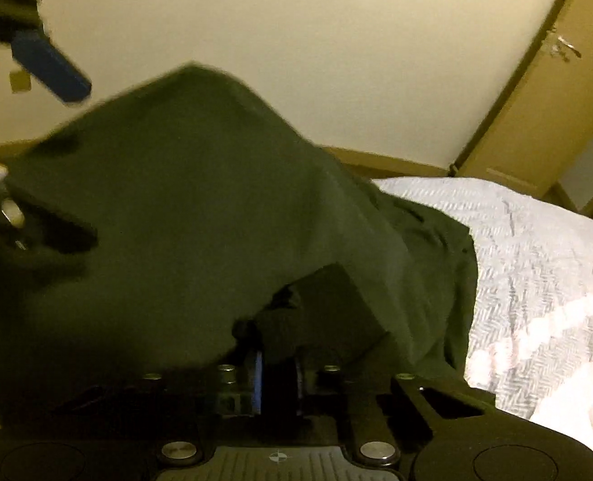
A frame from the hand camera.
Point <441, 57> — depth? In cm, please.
Maybe 102.1 cm.
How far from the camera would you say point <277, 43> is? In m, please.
Point <277, 43> sits about 0.914 m away.
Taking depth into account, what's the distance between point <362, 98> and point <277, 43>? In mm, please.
Straight line: 374 mm.
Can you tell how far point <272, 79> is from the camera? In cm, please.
It's roughly 101.5 cm from the lens.
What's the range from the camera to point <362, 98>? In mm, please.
Roughly 1127 mm.
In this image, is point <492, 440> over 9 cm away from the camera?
No
